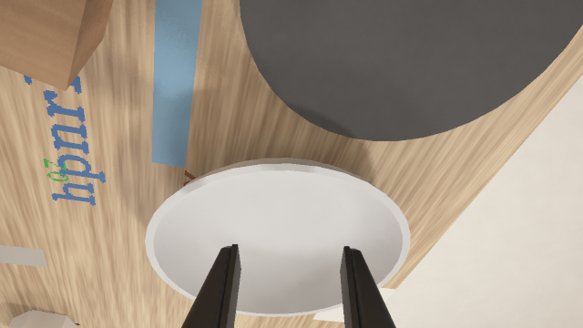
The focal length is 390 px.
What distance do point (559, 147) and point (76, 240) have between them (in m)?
1.475

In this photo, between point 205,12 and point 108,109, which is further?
point 108,109

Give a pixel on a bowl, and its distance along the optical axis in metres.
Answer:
(277, 233), 0.174 metres

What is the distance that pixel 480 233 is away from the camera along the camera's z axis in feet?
5.237

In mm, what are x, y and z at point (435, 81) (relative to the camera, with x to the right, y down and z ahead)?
(45, -26, 122)

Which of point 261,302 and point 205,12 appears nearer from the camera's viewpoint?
point 205,12

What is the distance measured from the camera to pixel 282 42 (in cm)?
11.2

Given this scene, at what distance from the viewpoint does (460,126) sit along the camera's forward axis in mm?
140

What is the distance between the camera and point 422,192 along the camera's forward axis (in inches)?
6.46

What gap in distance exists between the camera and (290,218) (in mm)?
167

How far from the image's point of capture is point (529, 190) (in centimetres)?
142.2

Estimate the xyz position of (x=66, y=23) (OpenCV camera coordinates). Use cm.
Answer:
(-4.8, -3.0, 8.2)

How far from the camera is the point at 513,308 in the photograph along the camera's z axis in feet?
6.782

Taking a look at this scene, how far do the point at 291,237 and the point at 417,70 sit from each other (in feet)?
0.304

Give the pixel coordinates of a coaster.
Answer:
(404,58)

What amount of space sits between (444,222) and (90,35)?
0.157 metres

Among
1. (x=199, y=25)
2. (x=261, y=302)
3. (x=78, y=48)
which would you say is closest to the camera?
(x=78, y=48)

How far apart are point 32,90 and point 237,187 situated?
75 millimetres

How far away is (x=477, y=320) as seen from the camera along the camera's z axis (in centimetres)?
215.4
